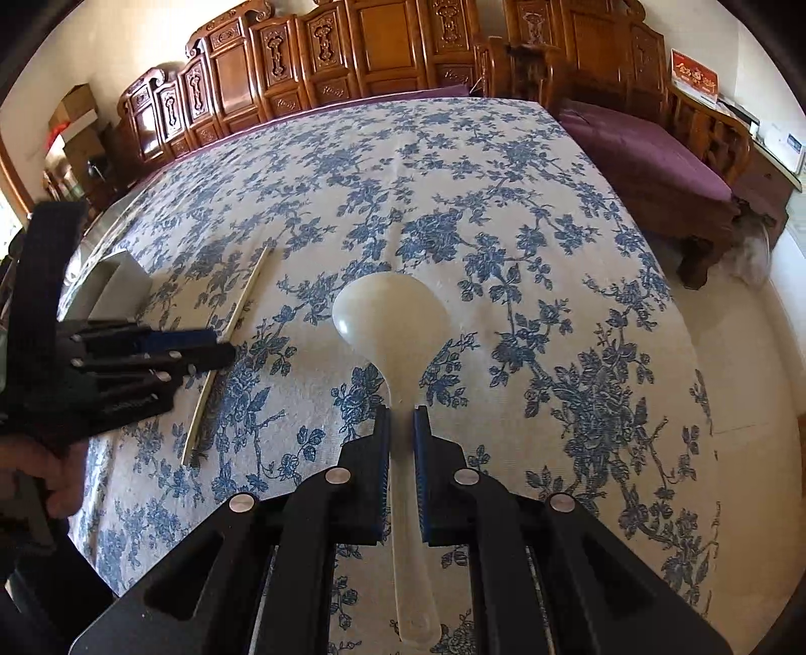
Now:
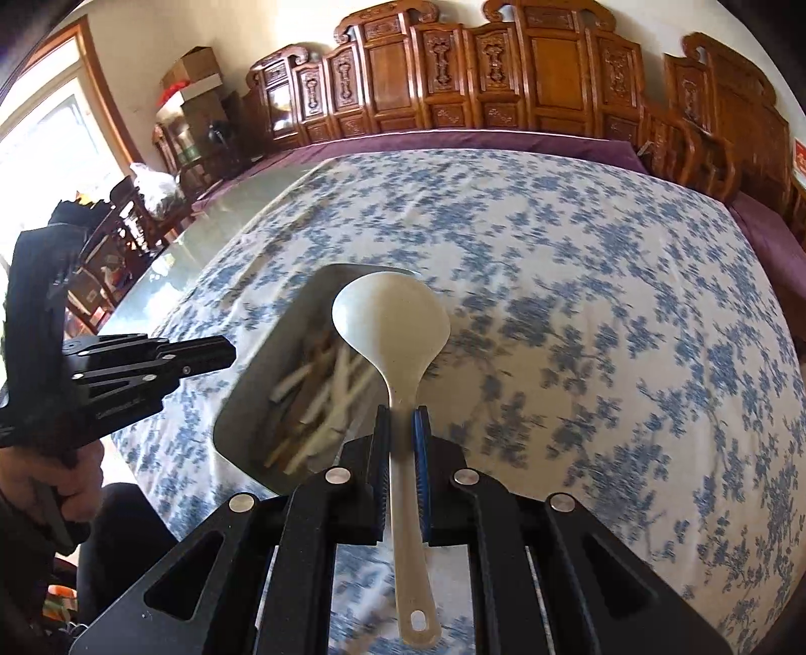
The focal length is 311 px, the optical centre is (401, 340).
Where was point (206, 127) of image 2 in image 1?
[85, 163]
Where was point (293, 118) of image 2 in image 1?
[158, 138]
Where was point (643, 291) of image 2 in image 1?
[333, 195]
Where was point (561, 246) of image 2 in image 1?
[270, 187]
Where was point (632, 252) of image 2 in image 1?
[347, 165]
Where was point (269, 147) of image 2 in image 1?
[142, 170]
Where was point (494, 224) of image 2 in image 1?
[229, 190]
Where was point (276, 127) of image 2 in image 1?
[145, 150]
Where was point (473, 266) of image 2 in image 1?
[194, 231]
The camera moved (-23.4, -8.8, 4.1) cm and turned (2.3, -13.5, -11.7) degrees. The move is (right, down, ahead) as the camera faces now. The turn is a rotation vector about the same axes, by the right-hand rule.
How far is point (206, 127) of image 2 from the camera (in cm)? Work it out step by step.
In image 1: (85, 163)
Lens distortion: too large to triangulate
Depth ~ 129.1 cm
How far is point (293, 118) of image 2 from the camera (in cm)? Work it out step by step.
In image 1: (158, 138)
Lens distortion: too large to triangulate
Depth ~ 132.5 cm
